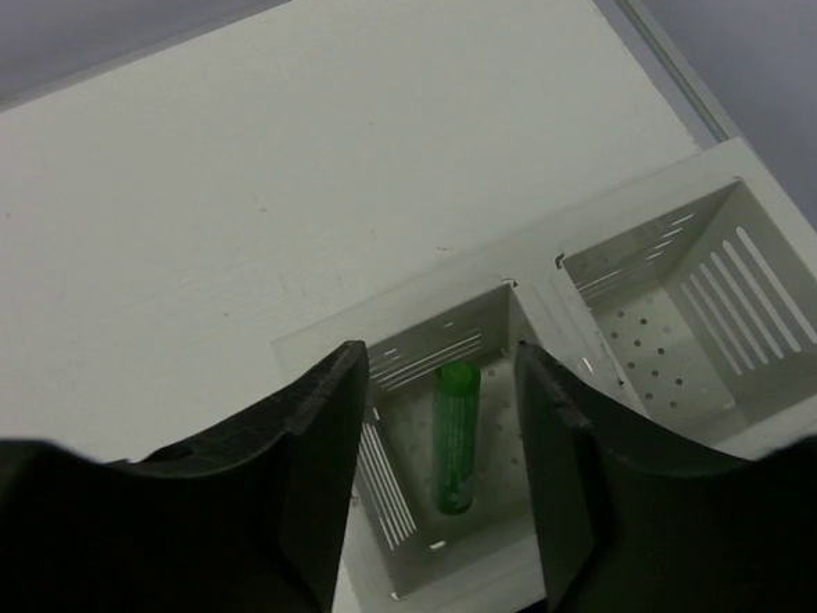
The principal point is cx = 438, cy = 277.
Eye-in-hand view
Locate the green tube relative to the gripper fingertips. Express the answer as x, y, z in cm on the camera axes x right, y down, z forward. 0.9, 5.0, 9.4
